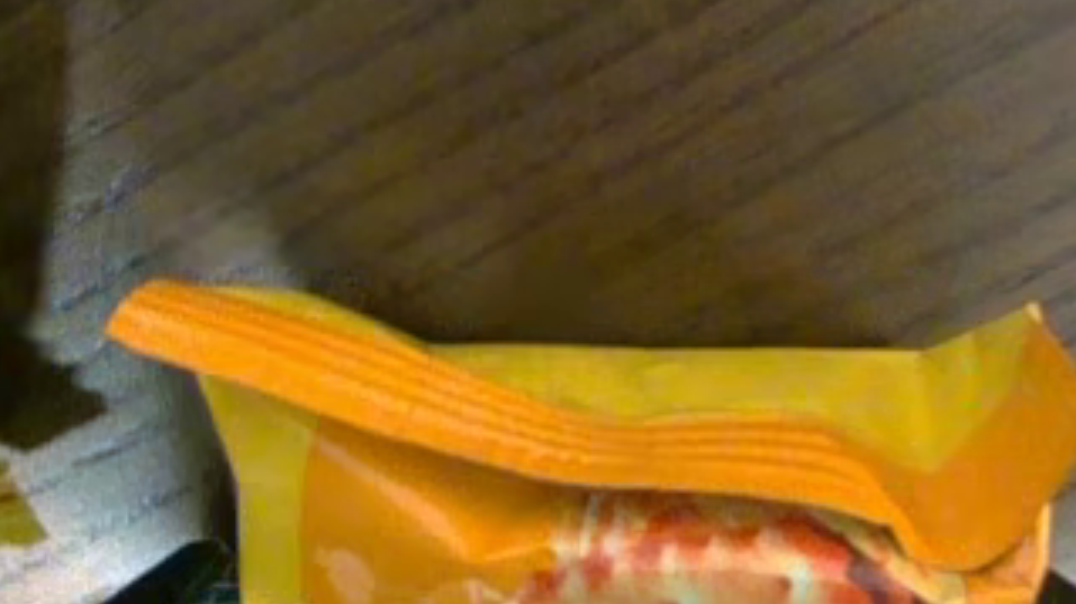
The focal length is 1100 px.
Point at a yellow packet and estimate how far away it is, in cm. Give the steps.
Position in the image: (639, 578)
Opposite edges: (240, 558), (1039, 583)
Span in pixels = sqrt((1039 - 240)^2 + (583 - 558)^2) = 799 px
Actual span ≈ 5.8 cm
Depth = focal length * actual span / span in pixels = 1100 * 5.8 / 799 = 8.0 cm
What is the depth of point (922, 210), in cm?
8.4
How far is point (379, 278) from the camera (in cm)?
8.7
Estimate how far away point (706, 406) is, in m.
0.08
